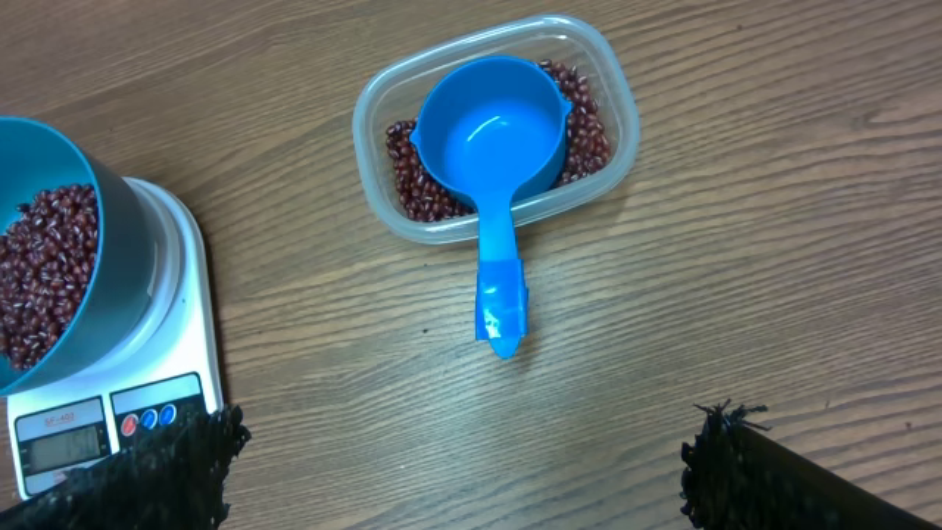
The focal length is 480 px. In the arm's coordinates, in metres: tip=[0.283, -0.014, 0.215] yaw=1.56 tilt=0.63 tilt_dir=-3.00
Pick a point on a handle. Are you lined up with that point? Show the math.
Handle: at (502, 292)
Spot straight below the gripper: (506, 381)
Offset right in the image ≈ 0.001 m
Offset up in the image ≈ 0.048 m
Image right, in the arm's axes = (cos(yaw), sin(yaw)) = (cos(1.56), sin(1.56)) = (0.011, 1.000)
Image up, in the arm's axes = (-sin(yaw), cos(yaw)) = (-1.000, 0.011)
Move = offset right · image right + offset up · image up = 0.001 · (0.011, 1.000) + 0.048 · (-1.000, 0.011) = (-0.048, 0.002) m
Goal = tip + move = (0.283, -0.014) + (-0.048, 0.002) = (0.235, -0.012) m
Distance to move = √((-0.048)² + 0.002²) = 0.048 m
Lined up (within 0.02 m)? 0.048 ≥ 0.02, so no
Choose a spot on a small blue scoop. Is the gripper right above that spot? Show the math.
Small blue scoop: at (489, 134)
Spot straight below the gripper: (506, 381)
Offset right in the image ≈ -0.008 m
Offset up in the image ≈ 0.159 m
Image right, in the arm's axes = (cos(yaw), sin(yaw)) = (cos(1.56), sin(1.56)) = (0.011, 1.000)
Image up, in the arm's axes = (-sin(yaw), cos(yaw)) = (-1.000, 0.011)
Move = offset right · image right + offset up · image up = -0.008 · (0.011, 1.000) + 0.159 · (-1.000, 0.011) = (-0.159, -0.006) m
Goal = tip + move = (0.283, -0.014) + (-0.159, -0.006) = (0.124, -0.020) m
Distance to move = √((-0.159)² + (-0.006)²) = 0.159 m
Lined up (within 0.02 m)? 0.159 ≥ 0.02, so no
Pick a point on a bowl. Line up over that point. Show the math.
Bowl: at (44, 162)
Spot straight below the gripper: (506, 381)
Offset right in the image ≈ -0.302 m
Offset up in the image ≈ 0.141 m
Image right, in the arm's axes = (cos(yaw), sin(yaw)) = (cos(1.56), sin(1.56)) = (0.011, 1.000)
Image up, in the arm's axes = (-sin(yaw), cos(yaw)) = (-1.000, 0.011)
Move = offset right · image right + offset up · image up = -0.302 · (0.011, 1.000) + 0.141 · (-1.000, 0.011) = (-0.144, -0.300) m
Goal = tip + move = (0.283, -0.014) + (-0.144, -0.300) = (0.139, -0.314) m
Distance to move = √((-0.144)² + (-0.300)²) = 0.333 m
Lined up before moving (within 0.02 m)? 0.333 ≥ 0.02, so no
